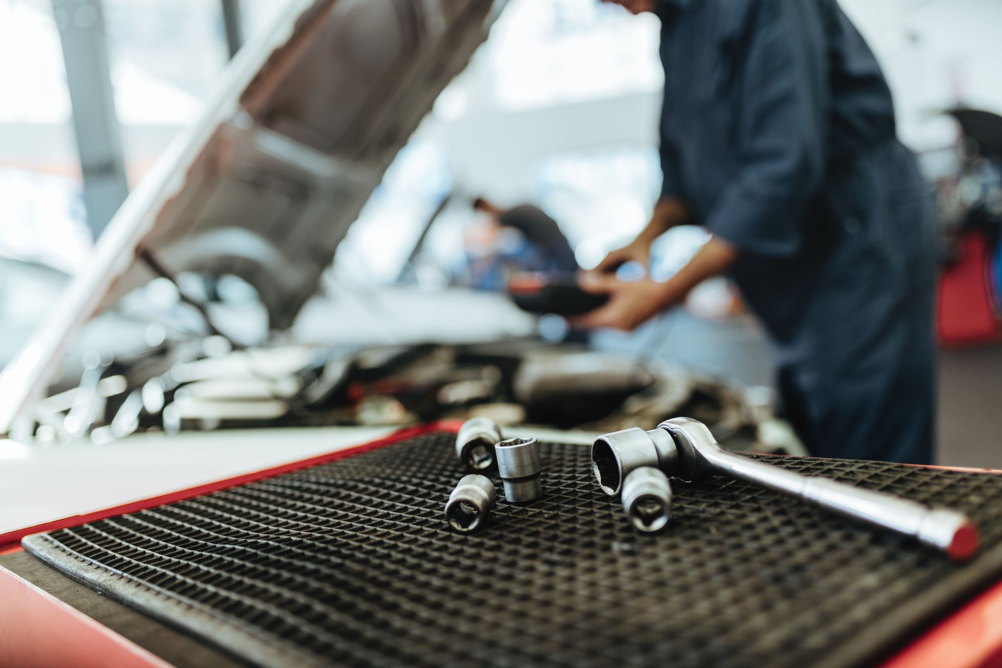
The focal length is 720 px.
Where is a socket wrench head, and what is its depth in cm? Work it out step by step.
Pixel: (630, 456)
Endpoints: (591, 467), (675, 443)
Apparent size = sqrt((675 - 591)^2 + (467 - 443)^2) = 87 px
Physical size ≈ 4.2 cm
Depth = focal length * physical size / apparent size = 720 * 4.2 / 87 = 34.8 cm
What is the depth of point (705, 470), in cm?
35.1
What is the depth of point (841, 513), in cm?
30.0
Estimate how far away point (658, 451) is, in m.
0.35
